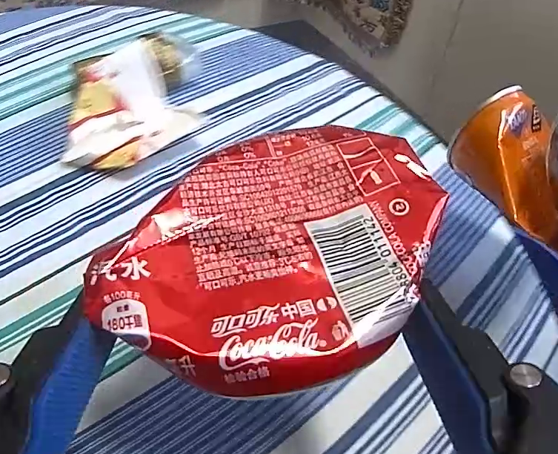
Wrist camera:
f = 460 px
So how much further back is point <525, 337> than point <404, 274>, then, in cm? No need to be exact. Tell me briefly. Approximately 11 centimetres.
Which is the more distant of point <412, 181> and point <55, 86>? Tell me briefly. Point <55, 86> is further away.
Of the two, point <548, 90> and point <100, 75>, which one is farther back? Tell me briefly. Point <548, 90> is further away.
